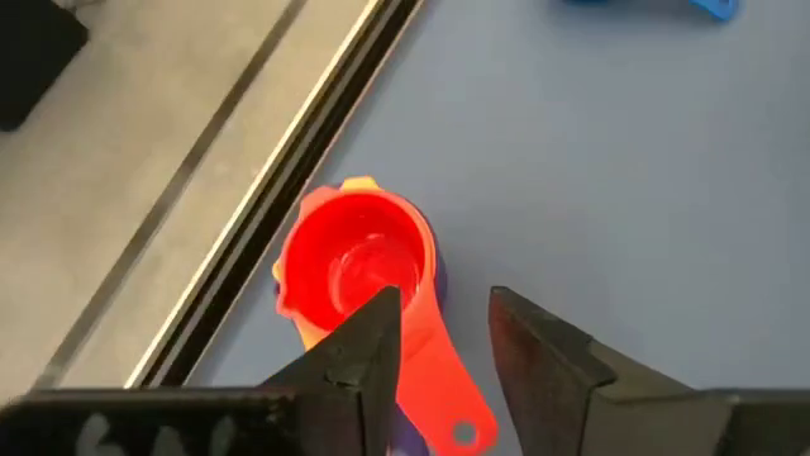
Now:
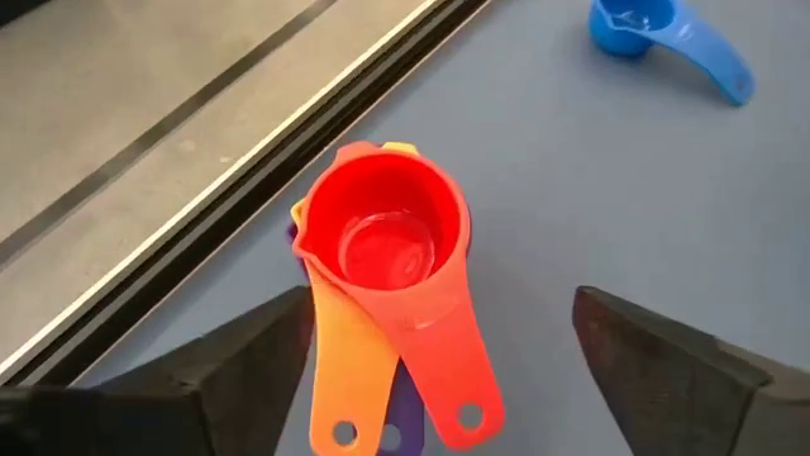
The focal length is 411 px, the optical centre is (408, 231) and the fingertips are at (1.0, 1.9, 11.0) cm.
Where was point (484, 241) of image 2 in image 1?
[475, 241]
